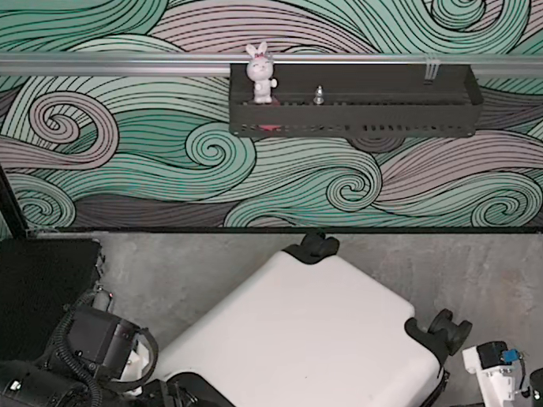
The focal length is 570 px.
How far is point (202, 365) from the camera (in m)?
0.793
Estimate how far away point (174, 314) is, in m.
1.097
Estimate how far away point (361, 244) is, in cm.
121.8
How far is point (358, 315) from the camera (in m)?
0.832
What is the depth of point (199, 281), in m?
1.158
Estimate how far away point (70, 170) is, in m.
1.167
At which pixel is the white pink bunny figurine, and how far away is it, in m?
(260, 65), 0.901 m
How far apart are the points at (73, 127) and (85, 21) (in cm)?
21.9
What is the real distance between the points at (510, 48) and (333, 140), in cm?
35.3
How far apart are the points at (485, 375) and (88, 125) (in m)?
0.826
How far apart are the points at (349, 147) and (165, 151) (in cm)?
36.3
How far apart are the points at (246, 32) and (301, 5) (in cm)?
9.9
